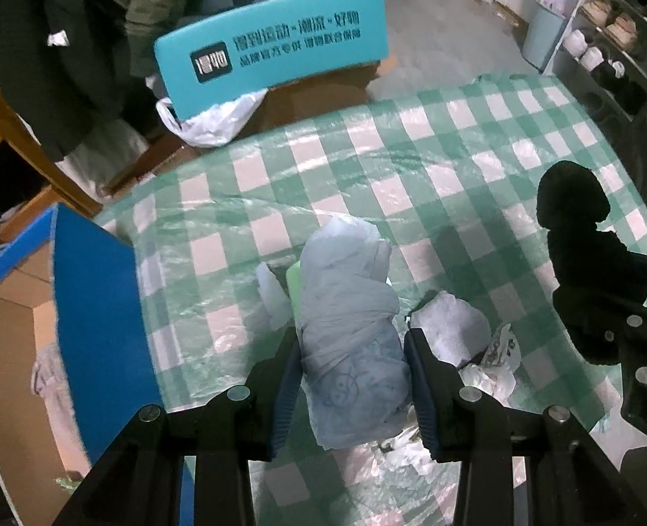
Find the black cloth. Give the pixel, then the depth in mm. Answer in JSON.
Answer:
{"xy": [572, 214], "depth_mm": 98}

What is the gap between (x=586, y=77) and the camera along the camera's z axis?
0.639 meters

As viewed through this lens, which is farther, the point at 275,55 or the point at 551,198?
the point at 275,55

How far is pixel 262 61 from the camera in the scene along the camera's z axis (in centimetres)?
36.0

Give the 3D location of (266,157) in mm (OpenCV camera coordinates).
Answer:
(-57, -103, 287)

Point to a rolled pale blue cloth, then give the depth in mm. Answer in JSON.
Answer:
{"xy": [349, 319], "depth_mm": 104}

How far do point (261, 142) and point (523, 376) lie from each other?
332 millimetres

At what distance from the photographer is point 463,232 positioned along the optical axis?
26.8 cm

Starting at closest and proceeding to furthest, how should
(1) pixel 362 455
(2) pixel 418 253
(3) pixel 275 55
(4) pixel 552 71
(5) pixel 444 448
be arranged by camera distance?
(5) pixel 444 448 → (1) pixel 362 455 → (2) pixel 418 253 → (3) pixel 275 55 → (4) pixel 552 71

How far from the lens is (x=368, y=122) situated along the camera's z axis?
0.950 ft

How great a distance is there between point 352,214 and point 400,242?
0.050m

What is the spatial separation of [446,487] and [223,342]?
21.7 cm

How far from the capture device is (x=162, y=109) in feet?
1.240

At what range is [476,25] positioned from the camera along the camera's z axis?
93.6 centimetres

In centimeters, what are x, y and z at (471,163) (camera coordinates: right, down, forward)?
(15.5, -10.5, 28.4)

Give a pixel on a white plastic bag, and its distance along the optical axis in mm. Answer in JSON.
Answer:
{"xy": [209, 118], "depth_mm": 391}

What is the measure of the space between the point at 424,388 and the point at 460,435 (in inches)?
0.80

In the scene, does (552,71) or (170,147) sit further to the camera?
(552,71)

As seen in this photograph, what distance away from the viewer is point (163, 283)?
249 mm

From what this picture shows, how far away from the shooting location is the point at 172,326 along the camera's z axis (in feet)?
0.779
